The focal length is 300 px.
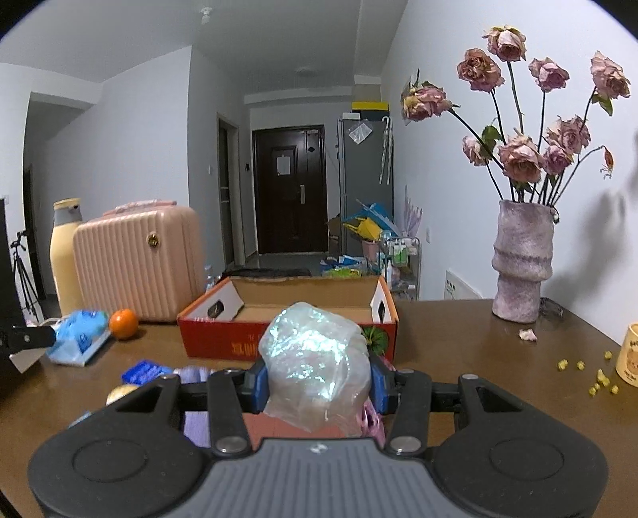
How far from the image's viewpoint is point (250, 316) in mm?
593

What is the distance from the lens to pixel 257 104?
158.49 inches

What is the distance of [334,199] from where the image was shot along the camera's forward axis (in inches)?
182.51

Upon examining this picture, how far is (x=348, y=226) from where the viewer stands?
2757 mm

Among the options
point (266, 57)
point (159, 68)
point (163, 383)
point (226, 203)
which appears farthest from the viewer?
point (226, 203)

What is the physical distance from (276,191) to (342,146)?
81.48 inches

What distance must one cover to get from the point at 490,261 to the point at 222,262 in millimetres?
3103

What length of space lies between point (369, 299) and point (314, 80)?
13.710ft

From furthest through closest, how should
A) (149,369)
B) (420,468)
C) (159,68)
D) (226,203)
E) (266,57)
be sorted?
1. (226,203)
2. (266,57)
3. (159,68)
4. (149,369)
5. (420,468)

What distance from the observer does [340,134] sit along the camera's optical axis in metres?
2.73

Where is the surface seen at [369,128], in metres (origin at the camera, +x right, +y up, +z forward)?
(0.499, 1.617, 2.689)

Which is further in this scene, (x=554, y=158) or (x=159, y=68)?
(x=159, y=68)

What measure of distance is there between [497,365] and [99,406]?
0.57 meters

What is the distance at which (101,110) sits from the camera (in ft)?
7.20

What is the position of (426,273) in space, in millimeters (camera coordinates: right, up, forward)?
(706, 96, 1886)

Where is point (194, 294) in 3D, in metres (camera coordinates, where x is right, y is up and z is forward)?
(-0.267, -0.014, 0.594)

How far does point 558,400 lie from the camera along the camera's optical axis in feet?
0.90

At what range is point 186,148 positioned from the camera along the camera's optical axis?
93.53 inches

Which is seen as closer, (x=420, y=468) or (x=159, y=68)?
(x=420, y=468)

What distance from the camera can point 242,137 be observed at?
3.96 metres

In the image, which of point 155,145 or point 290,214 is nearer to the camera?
point 155,145

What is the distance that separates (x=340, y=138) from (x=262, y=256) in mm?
2651

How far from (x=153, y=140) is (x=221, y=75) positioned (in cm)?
137.6
